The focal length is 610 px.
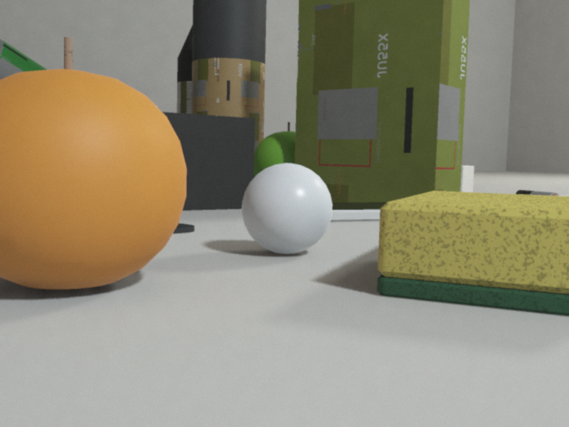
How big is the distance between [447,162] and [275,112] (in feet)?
10.23

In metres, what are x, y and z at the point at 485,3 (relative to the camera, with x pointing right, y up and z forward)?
(1.331, 1.387, 4.043)

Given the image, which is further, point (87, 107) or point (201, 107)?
point (201, 107)

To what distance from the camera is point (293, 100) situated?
3.64 meters

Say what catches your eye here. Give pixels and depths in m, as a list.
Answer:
- ball (286, 208): 0.249 m

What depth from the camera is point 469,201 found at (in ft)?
0.68

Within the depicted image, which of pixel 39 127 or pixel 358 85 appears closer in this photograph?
pixel 39 127

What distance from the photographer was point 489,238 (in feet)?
0.58

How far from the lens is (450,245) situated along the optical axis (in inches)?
7.08

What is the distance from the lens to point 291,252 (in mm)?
263

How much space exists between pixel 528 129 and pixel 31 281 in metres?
4.23

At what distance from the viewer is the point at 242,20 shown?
69.6 centimetres

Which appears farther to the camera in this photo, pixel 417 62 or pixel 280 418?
pixel 417 62

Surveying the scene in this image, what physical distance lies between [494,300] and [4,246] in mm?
136

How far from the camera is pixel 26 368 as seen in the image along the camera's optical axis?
0.12m

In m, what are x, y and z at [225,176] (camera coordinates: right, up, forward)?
(-0.047, 0.030, 0.494)

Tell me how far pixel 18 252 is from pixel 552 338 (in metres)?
0.14

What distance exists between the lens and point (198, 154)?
47.9 centimetres
